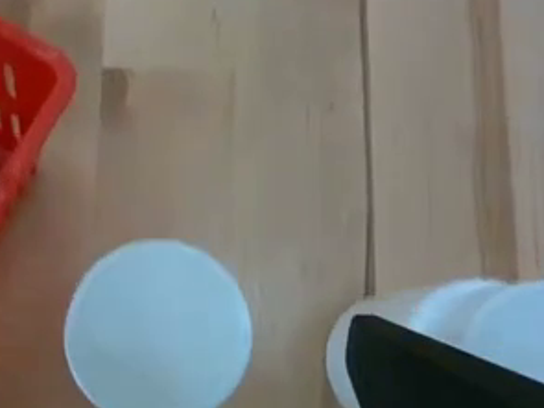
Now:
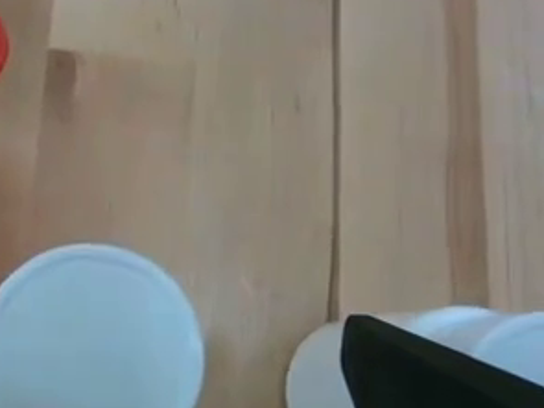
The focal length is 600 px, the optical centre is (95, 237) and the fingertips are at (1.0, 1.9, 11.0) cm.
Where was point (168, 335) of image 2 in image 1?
[221, 314]
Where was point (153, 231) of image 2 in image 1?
[204, 224]
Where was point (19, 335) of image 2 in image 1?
[100, 320]
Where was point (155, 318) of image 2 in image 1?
[210, 301]
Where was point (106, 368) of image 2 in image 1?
[171, 342]
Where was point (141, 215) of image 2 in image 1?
[191, 210]
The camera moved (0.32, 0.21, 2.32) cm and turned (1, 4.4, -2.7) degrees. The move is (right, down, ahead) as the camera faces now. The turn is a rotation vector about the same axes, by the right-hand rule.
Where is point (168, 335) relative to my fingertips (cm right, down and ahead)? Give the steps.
In image 1: (221, 314)
Lens distortion: small
Corrected for the turn = (221, 314) rotated by (-1, -4.4, 2.7) degrees = (170, 328)
Shift in y = 328 - 335 = -7 px, too small to triangulate
Depth by eye ≈ 9.2 cm
Right of the camera = (x - centre x) * depth / focal length = (168 - 95) * 9.2 / 600 = 1.1 cm
Down from the camera = (y - centre y) * depth / focal length = (335 - 237) * 9.2 / 600 = 1.5 cm
Offset = (right, down, depth) - fingertips = (1.1, 1.5, 9.2) - (1.0, 1.9, 11.0) = (0.1, -0.4, -1.8) cm
Between the fingers? yes
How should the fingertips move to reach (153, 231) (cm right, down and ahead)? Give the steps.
In image 1: (204, 224)
Lens distortion: small
Corrected for the turn = (204, 224) rotated by (-1, -4.4, 2.7) degrees = (157, 239)
Shift in y = 239 - 231 = 8 px, too small to triangulate
Depth by eye ≈ 16.7 cm
Right of the camera = (x - centre x) * depth / focal length = (153 - 95) * 16.7 / 600 = 1.6 cm
Down from the camera = (y - centre y) * depth / focal length = (231 - 237) * 16.7 / 600 = -0.2 cm
Offset = (right, down, depth) - fingertips = (1.6, -0.2, 16.7) - (1.0, 1.9, 11.0) = (0.6, -2.1, 5.7) cm
Between the fingers? no
